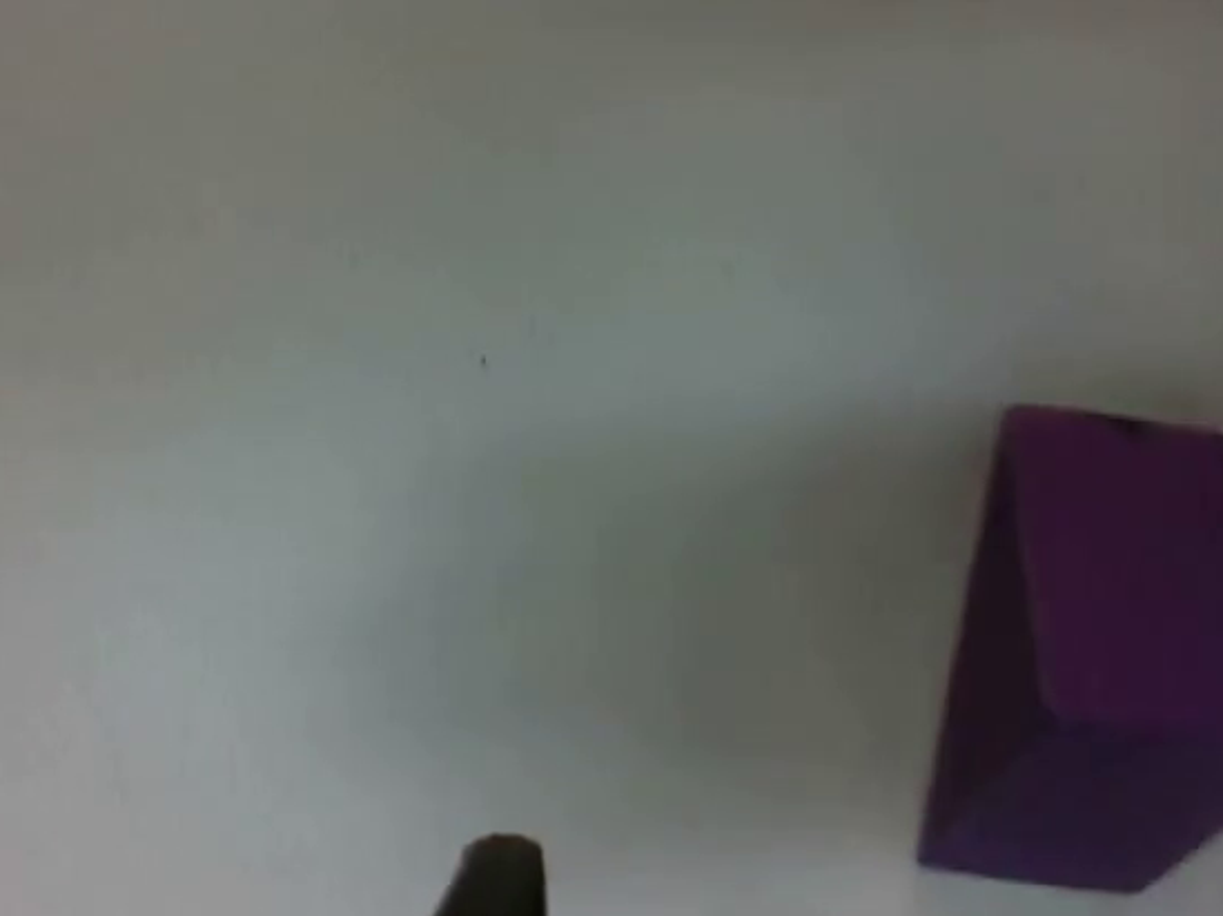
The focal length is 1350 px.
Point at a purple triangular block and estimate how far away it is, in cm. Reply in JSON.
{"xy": [1092, 649], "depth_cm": 14.9}
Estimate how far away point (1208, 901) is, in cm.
18.1
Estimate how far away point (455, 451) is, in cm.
16.8
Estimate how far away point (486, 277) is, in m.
0.165
